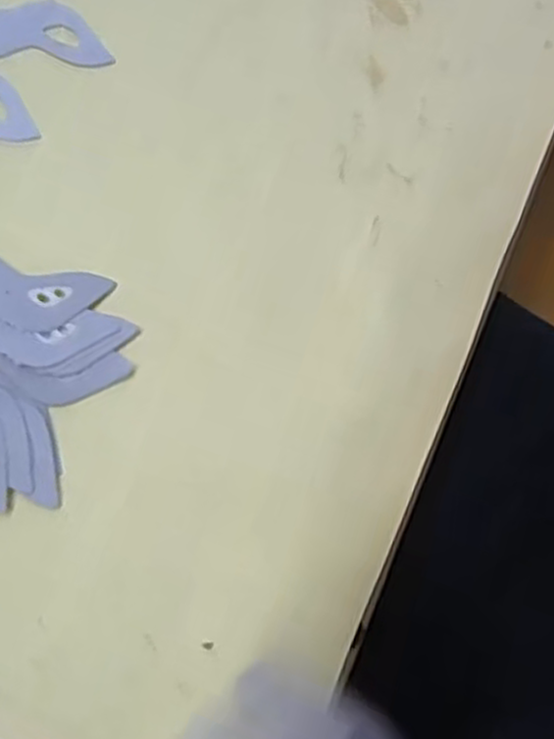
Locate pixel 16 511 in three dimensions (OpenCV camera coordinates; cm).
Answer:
(-10.6, 5.6, 30.3)

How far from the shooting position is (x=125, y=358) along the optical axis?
0.317 m

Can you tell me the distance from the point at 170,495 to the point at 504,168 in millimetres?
205

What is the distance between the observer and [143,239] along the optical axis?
0.327 meters

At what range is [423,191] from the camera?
13.79 inches

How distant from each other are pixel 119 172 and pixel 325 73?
109 millimetres

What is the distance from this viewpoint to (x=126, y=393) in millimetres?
316

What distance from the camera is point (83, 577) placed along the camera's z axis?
0.305 metres

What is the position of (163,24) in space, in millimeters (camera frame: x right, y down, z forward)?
(-54, -164, 346)

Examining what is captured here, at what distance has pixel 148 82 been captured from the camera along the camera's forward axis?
339mm

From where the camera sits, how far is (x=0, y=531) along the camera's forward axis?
0.986 feet

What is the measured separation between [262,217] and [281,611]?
0.163 meters

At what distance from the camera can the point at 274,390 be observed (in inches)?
13.01

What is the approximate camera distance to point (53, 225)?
1.042ft

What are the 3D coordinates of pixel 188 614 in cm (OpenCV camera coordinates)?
(-3.7, 9.4, 31.0)
